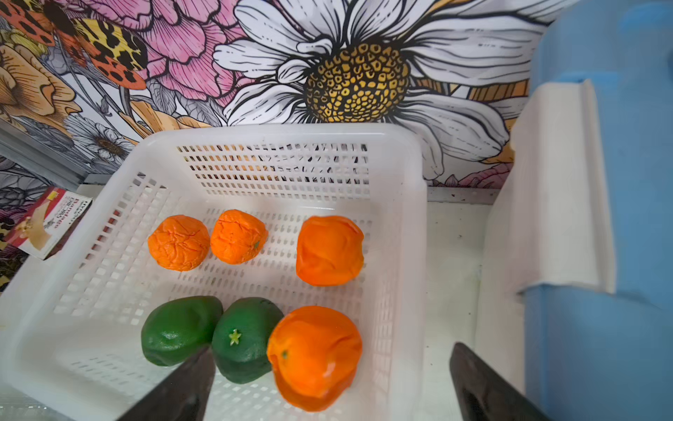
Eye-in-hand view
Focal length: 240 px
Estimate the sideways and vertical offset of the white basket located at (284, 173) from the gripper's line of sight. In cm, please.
Left: 6.2 cm, up: 0.2 cm.
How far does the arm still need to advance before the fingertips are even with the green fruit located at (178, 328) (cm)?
Roughly 9.4 cm.
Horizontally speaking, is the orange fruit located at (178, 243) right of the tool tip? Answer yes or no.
No.
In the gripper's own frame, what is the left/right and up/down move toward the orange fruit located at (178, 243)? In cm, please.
Left: 18.5 cm, down: 6.4 cm.
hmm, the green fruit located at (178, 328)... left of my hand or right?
Left.
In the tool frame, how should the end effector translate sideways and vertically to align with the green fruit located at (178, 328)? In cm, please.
Left: 14.6 cm, down: 10.0 cm.
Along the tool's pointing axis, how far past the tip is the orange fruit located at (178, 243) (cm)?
Roughly 17.8 cm.
